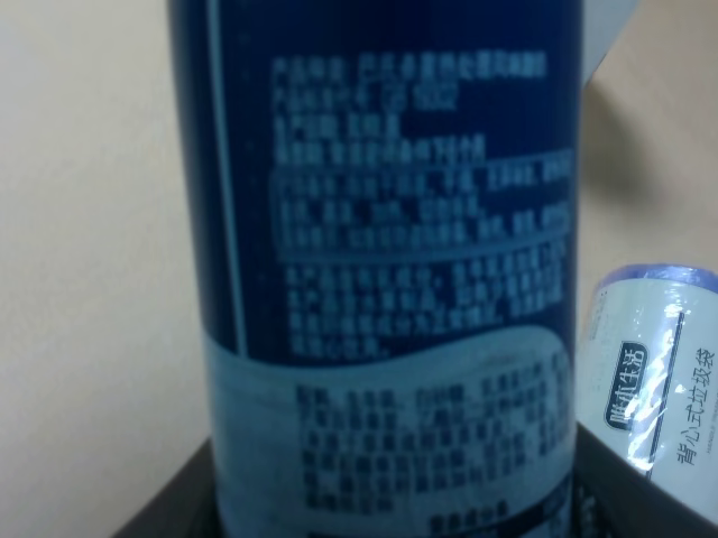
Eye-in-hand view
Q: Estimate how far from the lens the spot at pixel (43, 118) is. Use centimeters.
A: ~32.5 cm
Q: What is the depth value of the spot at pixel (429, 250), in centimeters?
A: ~6.8 cm
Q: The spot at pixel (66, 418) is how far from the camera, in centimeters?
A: ~27.3 cm
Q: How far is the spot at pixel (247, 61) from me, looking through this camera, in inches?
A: ~2.6 in
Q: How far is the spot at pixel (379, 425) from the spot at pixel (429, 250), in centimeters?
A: ~1.8 cm
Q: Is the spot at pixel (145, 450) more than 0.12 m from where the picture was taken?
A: yes
